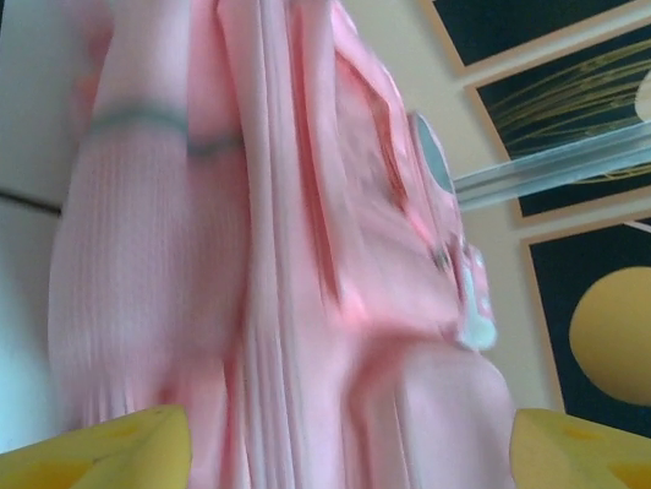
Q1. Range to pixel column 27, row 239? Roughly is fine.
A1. 0.18 m

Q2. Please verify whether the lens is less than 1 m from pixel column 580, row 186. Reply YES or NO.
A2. YES

